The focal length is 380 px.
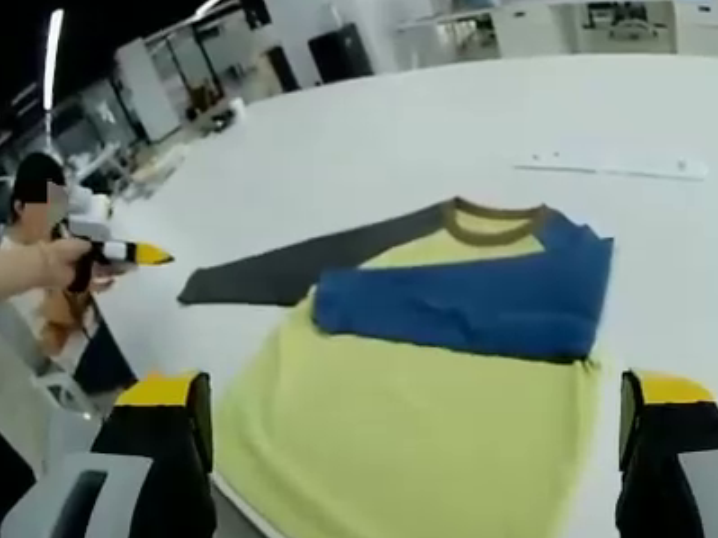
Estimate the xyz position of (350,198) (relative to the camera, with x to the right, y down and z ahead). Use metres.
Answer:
(-0.016, -0.119, 0.645)

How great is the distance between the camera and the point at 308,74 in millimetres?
3122

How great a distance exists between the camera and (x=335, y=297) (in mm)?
443

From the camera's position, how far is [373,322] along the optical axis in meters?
0.408

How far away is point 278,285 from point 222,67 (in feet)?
19.726

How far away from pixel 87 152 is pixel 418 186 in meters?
6.109

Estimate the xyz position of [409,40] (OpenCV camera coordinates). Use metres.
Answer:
(0.379, -1.902, 2.762)

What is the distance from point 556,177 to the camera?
18.54 inches

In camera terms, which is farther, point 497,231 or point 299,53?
point 299,53

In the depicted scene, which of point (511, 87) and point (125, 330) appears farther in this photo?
point (511, 87)

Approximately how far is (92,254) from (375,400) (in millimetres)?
441

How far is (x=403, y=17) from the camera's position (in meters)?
2.629

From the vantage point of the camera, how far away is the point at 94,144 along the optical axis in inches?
184.06

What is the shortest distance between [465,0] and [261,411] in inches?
101.55

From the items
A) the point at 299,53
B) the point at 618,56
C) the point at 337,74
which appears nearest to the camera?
the point at 618,56

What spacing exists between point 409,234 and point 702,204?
38.9 centimetres

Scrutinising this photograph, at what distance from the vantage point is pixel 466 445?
0.277 metres

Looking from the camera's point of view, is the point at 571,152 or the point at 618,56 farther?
the point at 618,56

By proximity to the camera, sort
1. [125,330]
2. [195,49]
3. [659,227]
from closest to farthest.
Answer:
[659,227], [125,330], [195,49]

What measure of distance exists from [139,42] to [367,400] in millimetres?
6707

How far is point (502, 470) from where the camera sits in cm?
24.8

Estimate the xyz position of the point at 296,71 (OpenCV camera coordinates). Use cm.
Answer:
(-63.7, -180.1, 317.4)

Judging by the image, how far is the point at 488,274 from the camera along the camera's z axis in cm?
39.4
